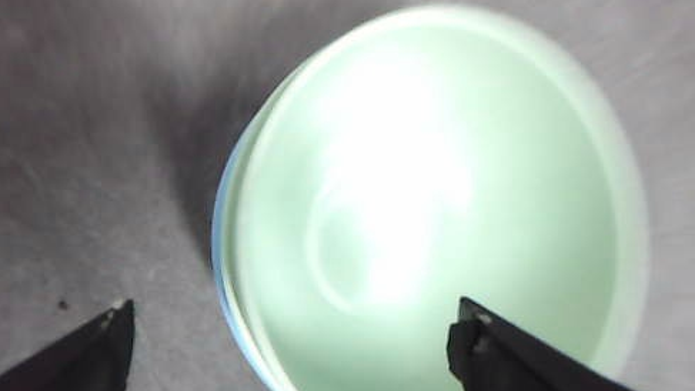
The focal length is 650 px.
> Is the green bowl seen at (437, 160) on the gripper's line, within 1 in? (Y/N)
N.
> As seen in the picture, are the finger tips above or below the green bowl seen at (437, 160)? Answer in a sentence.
The finger tips appear below the green bowl seen at (437, 160) in the picture.
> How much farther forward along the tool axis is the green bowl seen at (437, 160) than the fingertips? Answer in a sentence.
Only counting the approach direction, the green bowl seen at (437, 160) is forward of the fingertip plane by 14.1 cm.
